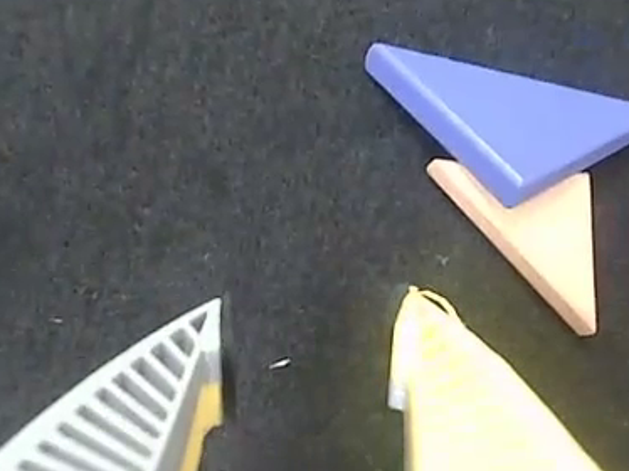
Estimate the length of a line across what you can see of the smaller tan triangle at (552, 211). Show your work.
Actual size ~ 2.7 cm
Edge pixels: (503, 256), (590, 177)
Size in pixels = sqrt((590 - 503)**2 + (256 - 177)**2) = 118 px
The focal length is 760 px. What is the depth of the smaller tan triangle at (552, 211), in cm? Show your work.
Depth = focal length * actual size / size in pixels = 760 * 2.7 / 118 = 17.4 cm
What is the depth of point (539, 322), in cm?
16.6
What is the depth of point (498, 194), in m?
0.163
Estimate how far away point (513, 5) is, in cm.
18.1
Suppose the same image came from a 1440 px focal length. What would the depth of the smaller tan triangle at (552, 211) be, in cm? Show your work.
Depth = focal length * actual size / size in pixels = 1440 * 2.7 / 118 = 32.9 cm
